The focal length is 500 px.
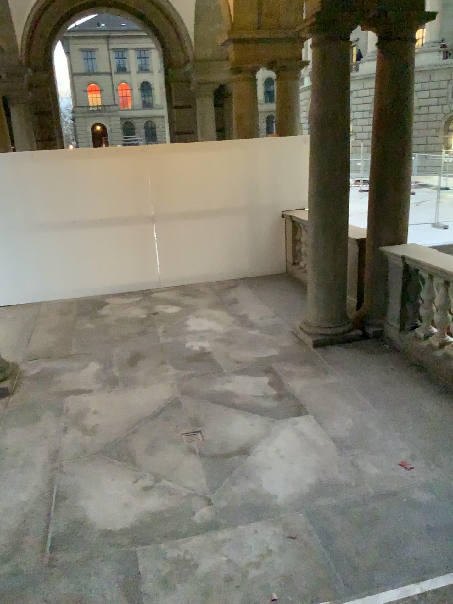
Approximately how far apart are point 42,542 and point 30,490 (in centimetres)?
52

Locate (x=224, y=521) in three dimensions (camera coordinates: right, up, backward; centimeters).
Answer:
(-1, -133, -295)

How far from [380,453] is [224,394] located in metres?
1.47

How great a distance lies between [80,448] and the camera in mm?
3746

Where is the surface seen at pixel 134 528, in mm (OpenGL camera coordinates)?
(-534, -1368, -2938)

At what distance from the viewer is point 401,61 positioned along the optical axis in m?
4.73

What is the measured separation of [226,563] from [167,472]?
0.90 metres

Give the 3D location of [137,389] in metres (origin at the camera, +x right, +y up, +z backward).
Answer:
(-0.82, -0.87, -4.61)

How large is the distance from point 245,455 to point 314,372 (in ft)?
4.60

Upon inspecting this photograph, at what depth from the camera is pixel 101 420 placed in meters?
4.12

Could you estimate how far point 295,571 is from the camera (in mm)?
2594

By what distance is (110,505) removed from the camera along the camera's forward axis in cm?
314

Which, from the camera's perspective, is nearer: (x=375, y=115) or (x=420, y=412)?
(x=420, y=412)

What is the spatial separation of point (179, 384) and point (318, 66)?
3250 mm

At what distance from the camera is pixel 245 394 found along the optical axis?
443 centimetres

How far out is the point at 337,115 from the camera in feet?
15.6

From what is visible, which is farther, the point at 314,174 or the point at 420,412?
the point at 314,174

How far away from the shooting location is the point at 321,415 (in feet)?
13.1

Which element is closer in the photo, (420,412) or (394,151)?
(420,412)

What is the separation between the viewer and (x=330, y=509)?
2.99 m

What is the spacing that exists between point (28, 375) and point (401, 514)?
11.9 feet
